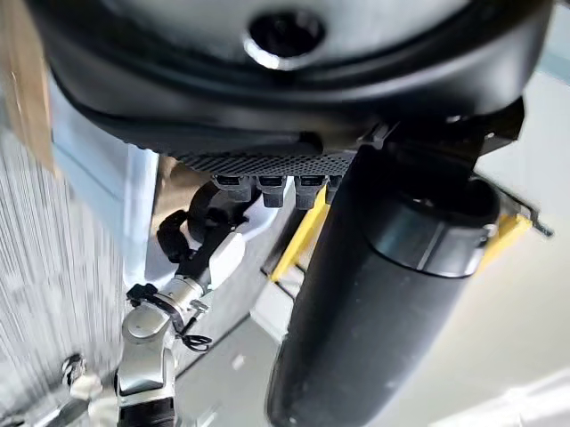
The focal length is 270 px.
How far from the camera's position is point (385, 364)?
0.081m

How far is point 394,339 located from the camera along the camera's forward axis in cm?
7.6

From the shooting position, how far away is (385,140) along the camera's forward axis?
6.3 centimetres

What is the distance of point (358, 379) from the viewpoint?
8.5 centimetres

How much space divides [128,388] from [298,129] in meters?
0.383

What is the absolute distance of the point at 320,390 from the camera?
0.090 meters

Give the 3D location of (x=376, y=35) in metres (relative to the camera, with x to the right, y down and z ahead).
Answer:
(0.013, -0.031, 0.044)

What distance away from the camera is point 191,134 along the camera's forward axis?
0.210ft

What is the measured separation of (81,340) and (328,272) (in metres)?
1.440

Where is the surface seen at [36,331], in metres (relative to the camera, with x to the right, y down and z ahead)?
(-0.903, 0.361, 0.913)

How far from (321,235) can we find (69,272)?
3.724 feet

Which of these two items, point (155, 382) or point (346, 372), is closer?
point (346, 372)

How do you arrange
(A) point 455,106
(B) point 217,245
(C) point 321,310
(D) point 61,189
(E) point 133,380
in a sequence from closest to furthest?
(A) point 455,106 → (C) point 321,310 → (E) point 133,380 → (B) point 217,245 → (D) point 61,189

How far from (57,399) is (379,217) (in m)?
1.739

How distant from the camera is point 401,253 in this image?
0.212 ft

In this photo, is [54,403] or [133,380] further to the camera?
[54,403]

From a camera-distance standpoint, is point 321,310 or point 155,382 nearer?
point 321,310

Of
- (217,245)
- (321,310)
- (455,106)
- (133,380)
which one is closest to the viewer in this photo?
(455,106)

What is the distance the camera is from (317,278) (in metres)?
0.081

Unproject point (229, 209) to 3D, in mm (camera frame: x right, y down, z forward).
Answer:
(-111, -26, 427)

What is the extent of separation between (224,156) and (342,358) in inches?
2.82

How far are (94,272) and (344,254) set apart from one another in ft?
3.884

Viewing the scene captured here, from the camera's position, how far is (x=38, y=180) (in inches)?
26.62
